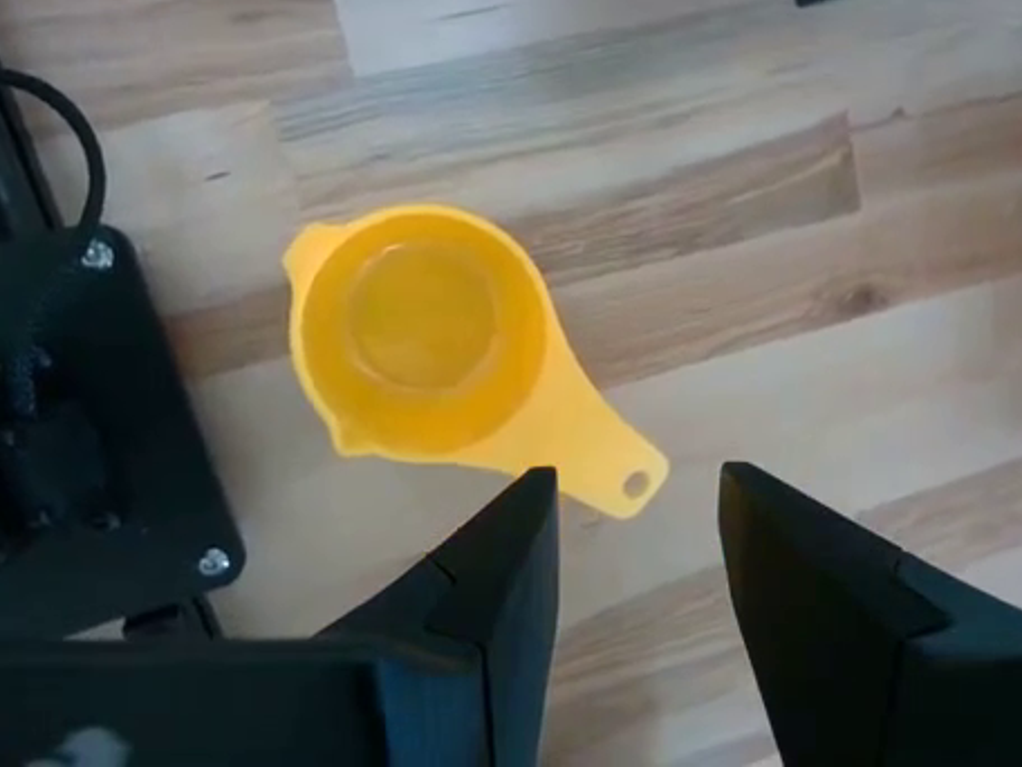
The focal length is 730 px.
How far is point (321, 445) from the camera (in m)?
0.270
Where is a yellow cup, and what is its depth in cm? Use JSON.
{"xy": [420, 330], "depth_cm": 26.6}
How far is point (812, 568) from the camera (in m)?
0.074
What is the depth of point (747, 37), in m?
0.275
